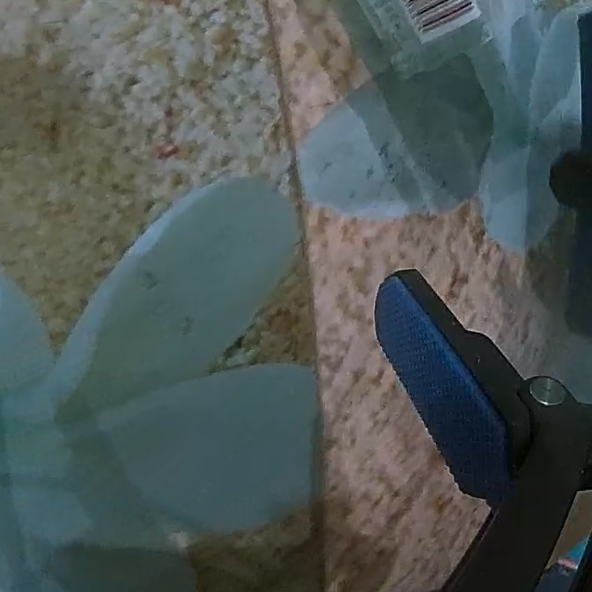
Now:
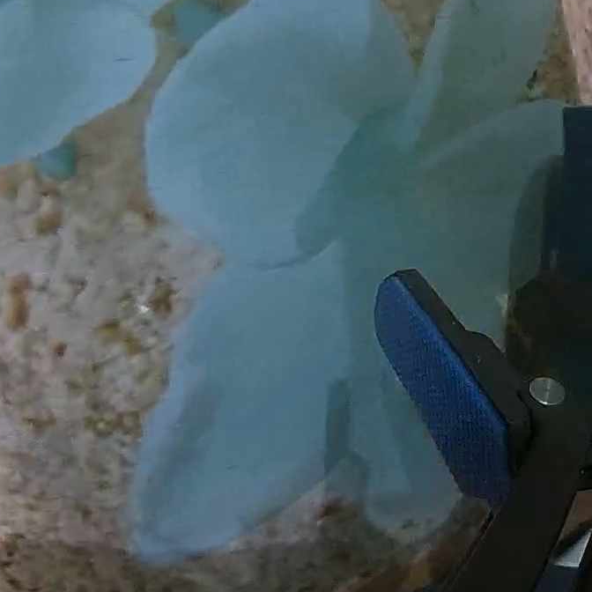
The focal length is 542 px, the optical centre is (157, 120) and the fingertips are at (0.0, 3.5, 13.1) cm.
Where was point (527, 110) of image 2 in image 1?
[219, 380]
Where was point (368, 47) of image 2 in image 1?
out of view
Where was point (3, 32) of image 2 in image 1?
out of view
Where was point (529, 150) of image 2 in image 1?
[222, 416]
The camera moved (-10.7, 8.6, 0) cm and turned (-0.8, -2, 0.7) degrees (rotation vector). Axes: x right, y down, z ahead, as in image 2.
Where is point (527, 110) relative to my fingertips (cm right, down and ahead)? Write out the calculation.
Same point in image 1: (219, 380)
Lens distortion: too large to triangulate
Depth by eye ≈ 16.4 cm
Right of the camera ≈ 13.4 cm
Down from the camera ≈ -0.4 cm
Offset = (right, down, depth) - fingertips = (13.4, -0.4, 16.4) - (0.0, 3.5, 13.1) = (13.4, -3.9, 3.3) cm
If I closed now, would that point be between the fingertips? no
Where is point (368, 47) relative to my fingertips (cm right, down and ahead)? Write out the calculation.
Same point in image 1: out of view, so can't triangulate
Depth by eye ≈ 15.6 cm
Right of the camera ≈ 6.4 cm
Down from the camera ≈ -2.2 cm
Offset = (right, down, depth) - fingertips = (6.4, -2.2, 15.6) - (0.0, 3.5, 13.1) = (6.4, -5.7, 2.5) cm
If I closed now, would that point be between the fingertips? no
